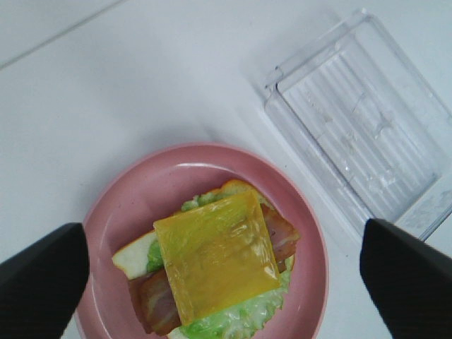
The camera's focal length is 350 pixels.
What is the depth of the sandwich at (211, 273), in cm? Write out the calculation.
Physical size ≈ 14.3 cm
Edge pixels: (139, 320), (289, 223)
Size in pixels = √((289 - 139)² + (320 - 223)²) = 179 px
Depth = focal length × physical size / size in pixels = 350 × 14.3 / 179 = 28.0 cm
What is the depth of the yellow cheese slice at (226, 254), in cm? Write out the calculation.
Physical size ≈ 8.8 cm
Edge pixels: (167, 273), (270, 241)
Size in pixels = √((270 - 167)² + (273 - 241)²) = 108 px
Depth = focal length × physical size / size in pixels = 350 × 8.8 / 108 = 28.5 cm
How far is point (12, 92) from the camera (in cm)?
30.8
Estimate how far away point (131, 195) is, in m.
0.306
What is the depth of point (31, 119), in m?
0.308
